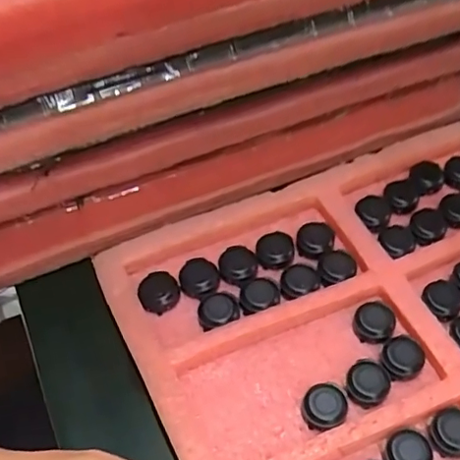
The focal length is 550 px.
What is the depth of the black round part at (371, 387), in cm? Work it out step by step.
Edge pixels: (366, 359), (366, 408)
Physical size ≈ 3.3 cm
Size in the image = 408 - 359 = 49 px
Distance = focal length · physical size / size in the image = 550 · 3.3 / 49 = 37.0 cm
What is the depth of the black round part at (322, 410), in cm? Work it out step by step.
Edge pixels: (325, 383), (325, 431)
Physical size ≈ 3.1 cm
Size in the image = 431 - 383 = 48 px
Distance = focal length · physical size / size in the image = 550 · 3.1 / 48 = 35.5 cm
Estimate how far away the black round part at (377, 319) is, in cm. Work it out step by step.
Edge pixels: (352, 322), (396, 322)
Physical size ≈ 3.1 cm
Size in the image = 396 - 352 = 44 px
Distance = focal length · physical size / size in the image = 550 · 3.1 / 44 = 38.8 cm
